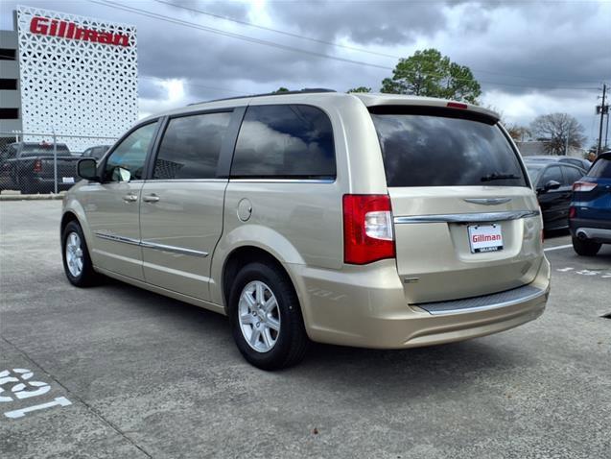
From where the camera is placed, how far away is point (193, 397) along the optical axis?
3.35m

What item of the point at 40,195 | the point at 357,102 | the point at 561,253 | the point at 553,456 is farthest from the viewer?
the point at 40,195

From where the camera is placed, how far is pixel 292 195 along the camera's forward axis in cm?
353

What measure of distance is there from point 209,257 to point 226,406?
1241 millimetres

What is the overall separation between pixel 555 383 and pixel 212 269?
2.39 metres

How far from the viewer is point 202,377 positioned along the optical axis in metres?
3.66

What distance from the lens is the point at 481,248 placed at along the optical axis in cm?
348

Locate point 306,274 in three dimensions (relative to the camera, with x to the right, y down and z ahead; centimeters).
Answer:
(1, 26, 340)

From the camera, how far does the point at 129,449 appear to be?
2753mm

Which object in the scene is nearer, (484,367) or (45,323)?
(484,367)

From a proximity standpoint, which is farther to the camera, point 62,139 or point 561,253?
point 62,139

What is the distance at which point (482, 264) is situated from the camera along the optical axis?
3.46 metres

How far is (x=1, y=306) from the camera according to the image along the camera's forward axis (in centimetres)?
535

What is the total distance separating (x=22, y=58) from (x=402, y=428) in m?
55.5

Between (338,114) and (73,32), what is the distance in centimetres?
5472

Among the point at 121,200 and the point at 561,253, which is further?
the point at 561,253

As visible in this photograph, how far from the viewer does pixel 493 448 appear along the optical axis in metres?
2.78

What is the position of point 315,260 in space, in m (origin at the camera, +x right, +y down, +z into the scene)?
(0.06, 0.18, 3.37)

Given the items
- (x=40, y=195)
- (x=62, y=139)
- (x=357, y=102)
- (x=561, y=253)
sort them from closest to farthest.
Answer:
(x=357, y=102) → (x=561, y=253) → (x=40, y=195) → (x=62, y=139)

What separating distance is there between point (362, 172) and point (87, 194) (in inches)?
143

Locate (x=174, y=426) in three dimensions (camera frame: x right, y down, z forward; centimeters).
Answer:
(-67, 101, 299)

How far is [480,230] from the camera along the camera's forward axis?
3.50 m

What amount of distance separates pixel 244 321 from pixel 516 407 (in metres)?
1.77
